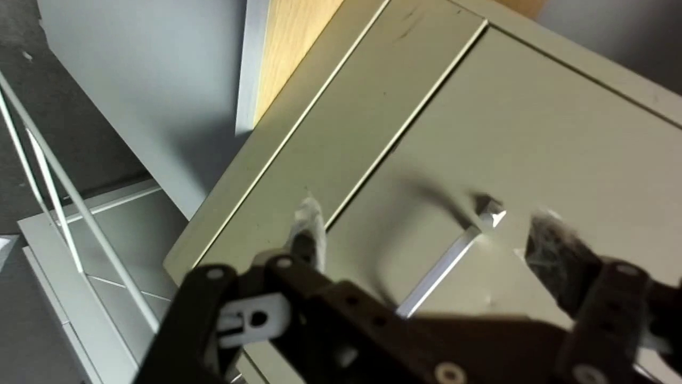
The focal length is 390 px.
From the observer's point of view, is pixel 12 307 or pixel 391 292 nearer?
pixel 391 292

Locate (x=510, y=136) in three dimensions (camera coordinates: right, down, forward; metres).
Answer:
(0.119, -0.039, 0.280)

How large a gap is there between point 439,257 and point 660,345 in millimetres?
179

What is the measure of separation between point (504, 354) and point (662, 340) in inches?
2.53

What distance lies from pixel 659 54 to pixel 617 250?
742mm

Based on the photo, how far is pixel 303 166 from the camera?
1.119 feet

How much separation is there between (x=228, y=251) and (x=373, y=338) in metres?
0.31

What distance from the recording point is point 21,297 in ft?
3.56

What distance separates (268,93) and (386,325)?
0.31 meters

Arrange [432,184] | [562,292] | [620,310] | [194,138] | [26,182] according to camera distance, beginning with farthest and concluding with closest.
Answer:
[26,182] > [194,138] > [432,184] > [562,292] > [620,310]

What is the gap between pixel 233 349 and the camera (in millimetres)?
106

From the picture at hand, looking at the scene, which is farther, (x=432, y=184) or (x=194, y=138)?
(x=194, y=138)

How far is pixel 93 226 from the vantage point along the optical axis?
584 millimetres

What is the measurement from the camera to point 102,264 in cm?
96.9

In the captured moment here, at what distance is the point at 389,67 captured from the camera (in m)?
0.32

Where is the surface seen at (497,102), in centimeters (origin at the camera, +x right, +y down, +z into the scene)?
(11.2, -6.5, 28.6)

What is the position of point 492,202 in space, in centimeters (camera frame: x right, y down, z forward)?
(10.5, 0.8, 27.7)

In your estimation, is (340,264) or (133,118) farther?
(133,118)

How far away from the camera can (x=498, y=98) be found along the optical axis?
28.6 cm

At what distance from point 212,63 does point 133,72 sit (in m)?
0.21

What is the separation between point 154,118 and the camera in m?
0.55

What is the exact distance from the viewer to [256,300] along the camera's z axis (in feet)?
0.36

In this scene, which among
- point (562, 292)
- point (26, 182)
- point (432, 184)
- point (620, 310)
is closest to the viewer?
point (620, 310)
